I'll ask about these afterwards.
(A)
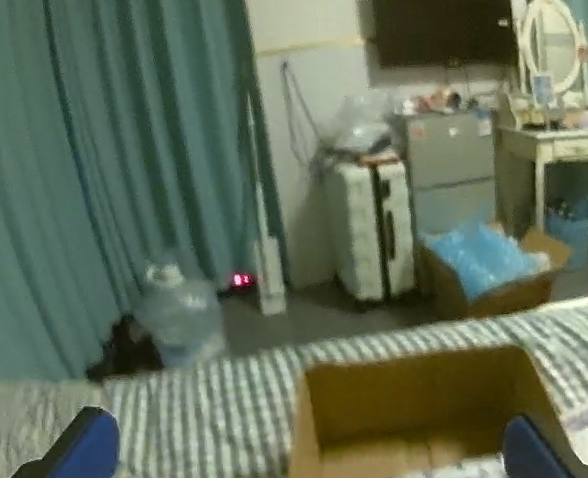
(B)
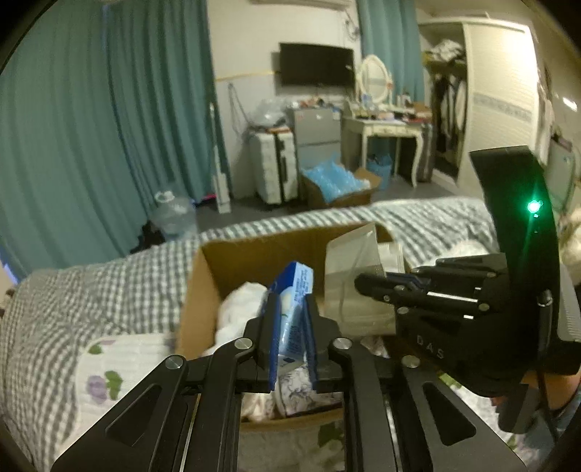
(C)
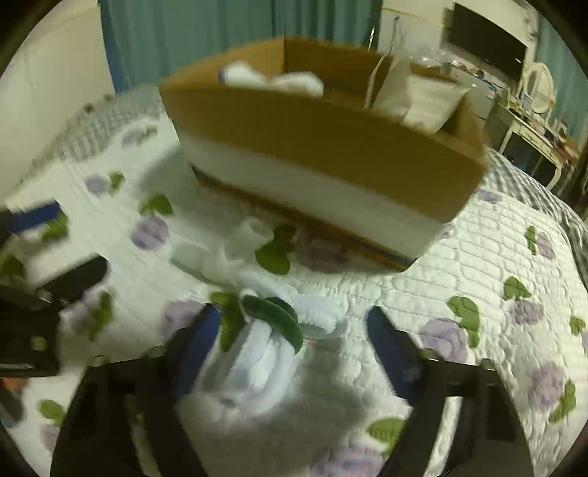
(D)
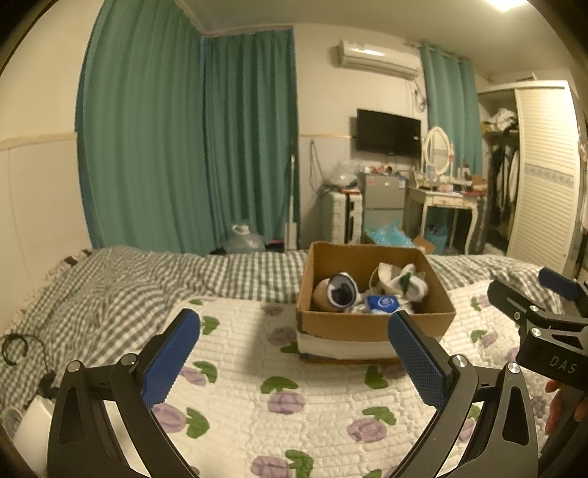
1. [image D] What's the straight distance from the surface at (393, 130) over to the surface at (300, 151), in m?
~0.96 metres.
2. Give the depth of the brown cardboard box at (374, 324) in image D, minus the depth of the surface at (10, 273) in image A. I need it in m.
-1.10 metres.
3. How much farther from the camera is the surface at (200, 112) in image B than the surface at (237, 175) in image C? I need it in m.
1.45 metres.
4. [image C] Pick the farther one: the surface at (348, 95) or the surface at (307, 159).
The surface at (348, 95).
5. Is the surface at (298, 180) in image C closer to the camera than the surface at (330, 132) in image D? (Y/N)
Y.
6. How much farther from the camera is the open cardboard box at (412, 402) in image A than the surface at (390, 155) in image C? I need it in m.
0.35 metres.
